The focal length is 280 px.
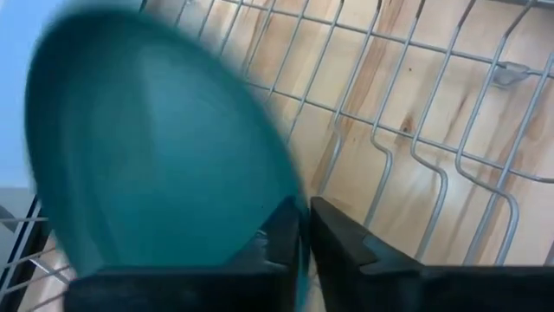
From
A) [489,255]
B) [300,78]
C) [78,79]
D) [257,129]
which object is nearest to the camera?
[257,129]

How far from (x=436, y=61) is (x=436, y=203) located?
100 millimetres

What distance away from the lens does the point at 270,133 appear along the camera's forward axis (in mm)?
115

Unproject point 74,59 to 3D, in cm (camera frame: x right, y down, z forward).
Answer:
(-10.4, -5.0, 14.0)

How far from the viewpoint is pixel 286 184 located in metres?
0.114

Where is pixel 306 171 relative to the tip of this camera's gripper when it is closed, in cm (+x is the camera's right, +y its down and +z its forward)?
(1.1, -0.9, 10.5)

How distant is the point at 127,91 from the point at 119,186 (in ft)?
0.175

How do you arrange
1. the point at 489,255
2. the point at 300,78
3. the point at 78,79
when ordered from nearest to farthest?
the point at 78,79
the point at 489,255
the point at 300,78

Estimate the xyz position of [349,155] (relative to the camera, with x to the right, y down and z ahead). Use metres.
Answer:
(0.052, -0.002, 0.207)

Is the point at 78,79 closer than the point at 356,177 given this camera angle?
Yes

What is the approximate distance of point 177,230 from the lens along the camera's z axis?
144 mm

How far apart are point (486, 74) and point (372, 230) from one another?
13.3cm

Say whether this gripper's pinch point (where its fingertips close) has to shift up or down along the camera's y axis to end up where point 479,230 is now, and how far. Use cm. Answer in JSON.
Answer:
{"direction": "down", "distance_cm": 2.7}

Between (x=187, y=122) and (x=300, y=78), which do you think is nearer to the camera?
(x=187, y=122)

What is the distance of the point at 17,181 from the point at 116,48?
0.128m

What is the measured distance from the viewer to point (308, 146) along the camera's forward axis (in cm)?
21.6

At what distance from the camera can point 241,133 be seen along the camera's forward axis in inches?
4.78

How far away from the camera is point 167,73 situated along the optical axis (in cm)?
12.6

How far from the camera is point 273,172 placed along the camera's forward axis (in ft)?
0.384

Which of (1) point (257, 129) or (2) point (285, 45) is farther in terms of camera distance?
(2) point (285, 45)

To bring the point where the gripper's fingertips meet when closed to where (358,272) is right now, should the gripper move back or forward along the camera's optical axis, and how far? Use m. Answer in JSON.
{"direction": "back", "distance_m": 0.053}

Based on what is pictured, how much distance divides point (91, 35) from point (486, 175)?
241 mm

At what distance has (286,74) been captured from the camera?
228 millimetres

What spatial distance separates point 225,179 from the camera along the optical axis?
12.9cm

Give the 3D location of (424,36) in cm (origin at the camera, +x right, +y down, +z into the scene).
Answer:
(10.6, -8.9, 20.3)

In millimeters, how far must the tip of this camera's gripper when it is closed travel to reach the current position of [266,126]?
36

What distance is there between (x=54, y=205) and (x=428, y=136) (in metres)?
0.242
